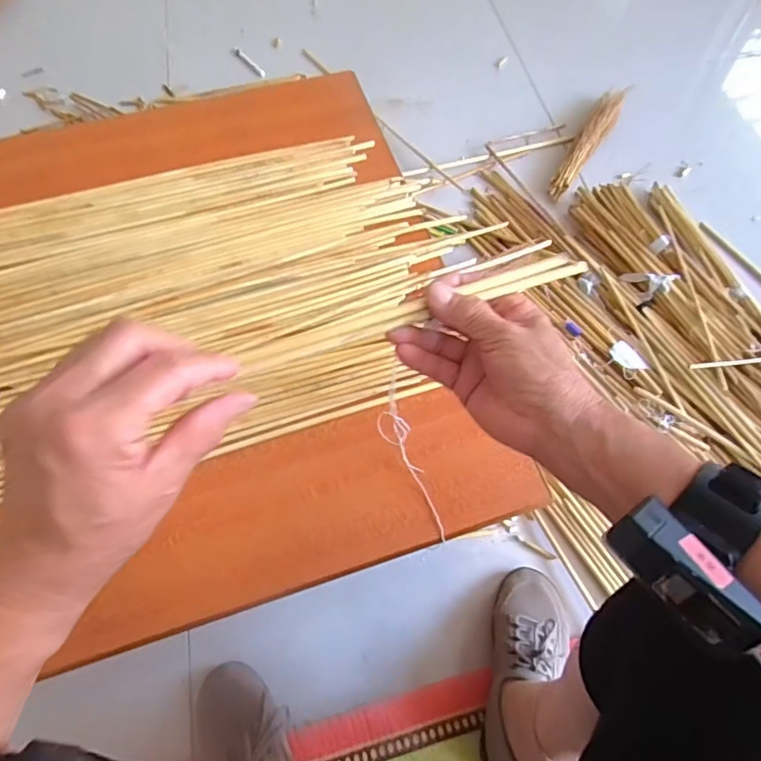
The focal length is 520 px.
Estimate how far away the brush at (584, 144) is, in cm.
104.5
